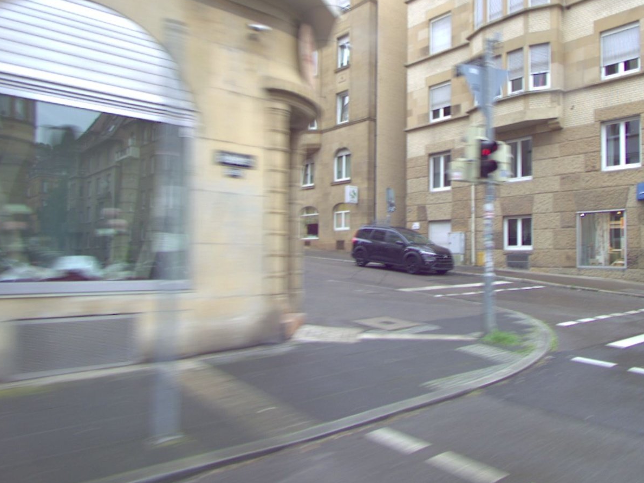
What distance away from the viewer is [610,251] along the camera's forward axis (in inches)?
754

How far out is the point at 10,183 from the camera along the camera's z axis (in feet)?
17.7

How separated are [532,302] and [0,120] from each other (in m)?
10.8

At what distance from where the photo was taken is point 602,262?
1948 cm

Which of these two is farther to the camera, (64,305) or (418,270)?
(418,270)

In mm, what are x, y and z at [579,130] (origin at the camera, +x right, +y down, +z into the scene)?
(9774, -4034, 19917)

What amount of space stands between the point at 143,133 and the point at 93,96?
2.89 feet

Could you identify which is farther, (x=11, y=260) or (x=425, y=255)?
(x=425, y=255)

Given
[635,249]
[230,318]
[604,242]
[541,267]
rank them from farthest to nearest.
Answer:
[541,267]
[604,242]
[635,249]
[230,318]

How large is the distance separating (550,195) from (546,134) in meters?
2.38

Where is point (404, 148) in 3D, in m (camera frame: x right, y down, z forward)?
(4.87, -5.21, 31.18)

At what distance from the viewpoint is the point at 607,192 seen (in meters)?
19.1

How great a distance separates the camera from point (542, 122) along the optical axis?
21.1 meters

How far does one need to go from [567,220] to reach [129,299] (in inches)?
727

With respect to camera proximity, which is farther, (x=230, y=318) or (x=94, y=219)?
(x=230, y=318)

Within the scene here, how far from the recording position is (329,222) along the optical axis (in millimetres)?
31992

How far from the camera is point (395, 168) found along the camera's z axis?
101 feet

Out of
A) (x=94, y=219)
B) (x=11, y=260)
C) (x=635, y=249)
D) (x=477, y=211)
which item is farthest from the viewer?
(x=477, y=211)

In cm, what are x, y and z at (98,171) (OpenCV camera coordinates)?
(-255, -77, 625)

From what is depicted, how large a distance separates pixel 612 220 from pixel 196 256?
1796 cm

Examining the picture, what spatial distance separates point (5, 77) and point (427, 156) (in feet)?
73.6

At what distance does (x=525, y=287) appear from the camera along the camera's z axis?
16.0 metres

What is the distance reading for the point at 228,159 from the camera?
6586 mm
